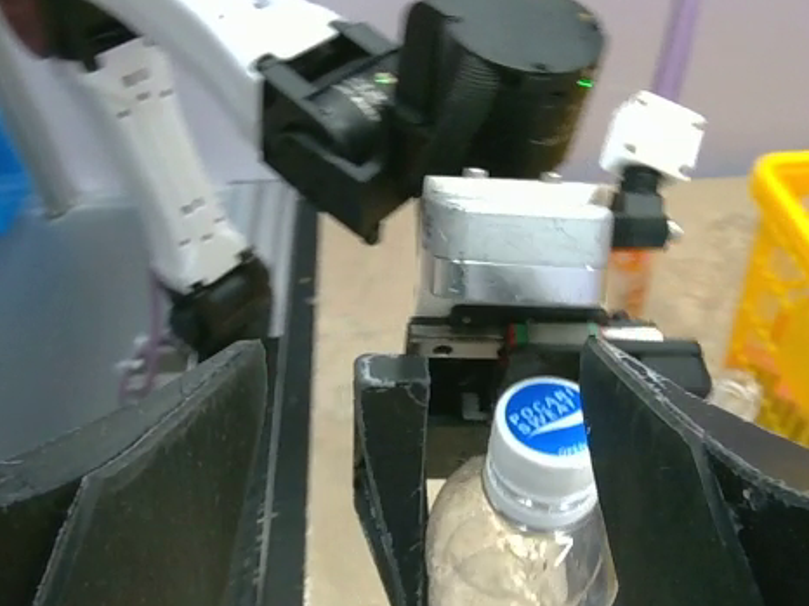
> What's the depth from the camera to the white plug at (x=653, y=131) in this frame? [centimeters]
About 17.0 cm
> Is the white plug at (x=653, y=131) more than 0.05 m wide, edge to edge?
No
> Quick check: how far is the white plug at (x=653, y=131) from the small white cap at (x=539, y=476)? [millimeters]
About 91 mm
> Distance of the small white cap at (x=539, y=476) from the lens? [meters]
About 0.169 m
